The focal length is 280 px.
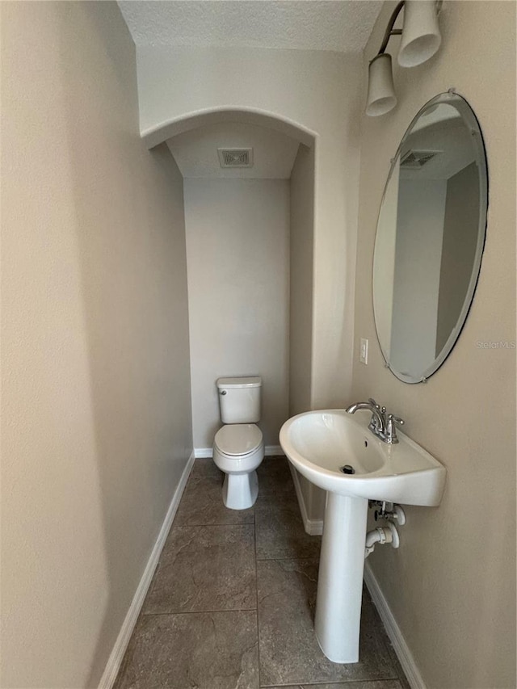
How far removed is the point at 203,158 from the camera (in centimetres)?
200

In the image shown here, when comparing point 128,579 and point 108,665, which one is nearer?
point 108,665

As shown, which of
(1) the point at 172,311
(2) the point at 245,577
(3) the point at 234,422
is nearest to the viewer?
(2) the point at 245,577

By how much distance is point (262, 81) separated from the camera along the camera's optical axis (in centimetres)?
132

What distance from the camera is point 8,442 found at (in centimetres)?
62

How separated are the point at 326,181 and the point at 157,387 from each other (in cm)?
140

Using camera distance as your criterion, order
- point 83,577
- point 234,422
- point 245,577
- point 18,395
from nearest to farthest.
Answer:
point 18,395
point 83,577
point 245,577
point 234,422

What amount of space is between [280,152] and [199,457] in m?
2.52

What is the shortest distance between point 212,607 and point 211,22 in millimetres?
2553

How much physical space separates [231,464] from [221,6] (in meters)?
2.21

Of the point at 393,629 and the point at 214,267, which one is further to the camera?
the point at 214,267

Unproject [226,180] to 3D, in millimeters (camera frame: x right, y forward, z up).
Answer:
(-257, 2281, 1322)

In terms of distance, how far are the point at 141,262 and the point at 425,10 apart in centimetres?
131

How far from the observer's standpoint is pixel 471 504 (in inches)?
29.9

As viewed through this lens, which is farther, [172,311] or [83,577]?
[172,311]

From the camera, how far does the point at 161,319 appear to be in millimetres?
1686

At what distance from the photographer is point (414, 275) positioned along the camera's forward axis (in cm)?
104

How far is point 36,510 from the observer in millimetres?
695

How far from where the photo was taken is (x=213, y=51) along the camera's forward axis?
51.0 inches

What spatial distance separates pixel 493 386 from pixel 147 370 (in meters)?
1.37

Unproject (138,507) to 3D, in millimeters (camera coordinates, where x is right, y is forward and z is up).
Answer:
(-556, 1312, -756)

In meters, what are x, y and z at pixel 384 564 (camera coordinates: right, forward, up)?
(0.55, 1.25, -0.97)

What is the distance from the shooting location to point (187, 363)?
2346 mm
